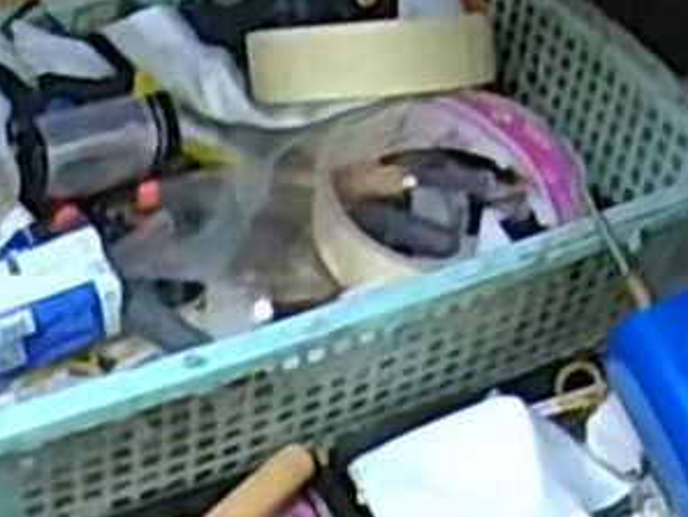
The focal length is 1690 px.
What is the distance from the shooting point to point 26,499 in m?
0.455

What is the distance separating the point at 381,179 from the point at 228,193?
5.3cm

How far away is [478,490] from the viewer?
0.478 metres

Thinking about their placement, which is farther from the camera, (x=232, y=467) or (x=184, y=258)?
(x=184, y=258)

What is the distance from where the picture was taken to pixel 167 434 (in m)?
0.461

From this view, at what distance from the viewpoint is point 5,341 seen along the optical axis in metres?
0.476

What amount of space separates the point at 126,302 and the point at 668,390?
0.513 ft

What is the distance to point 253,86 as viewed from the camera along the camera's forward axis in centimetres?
56.3

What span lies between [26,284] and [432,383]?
0.395ft

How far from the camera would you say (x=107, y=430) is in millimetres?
447

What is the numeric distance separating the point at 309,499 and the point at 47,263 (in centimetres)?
10.0

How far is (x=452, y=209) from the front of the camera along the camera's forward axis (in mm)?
540

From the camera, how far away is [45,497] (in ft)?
1.505

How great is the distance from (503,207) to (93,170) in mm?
130

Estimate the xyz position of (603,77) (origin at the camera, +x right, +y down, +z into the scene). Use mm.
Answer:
(86, -60, 553)

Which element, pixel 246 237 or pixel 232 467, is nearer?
pixel 232 467

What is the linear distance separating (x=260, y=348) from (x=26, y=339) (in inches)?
3.01

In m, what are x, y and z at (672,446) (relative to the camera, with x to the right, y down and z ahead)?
(0.086, 0.049, 0.437)

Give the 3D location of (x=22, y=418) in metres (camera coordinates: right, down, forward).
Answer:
(-0.080, 0.040, 0.427)

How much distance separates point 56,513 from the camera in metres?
0.465

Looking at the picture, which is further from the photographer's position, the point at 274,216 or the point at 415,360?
the point at 274,216
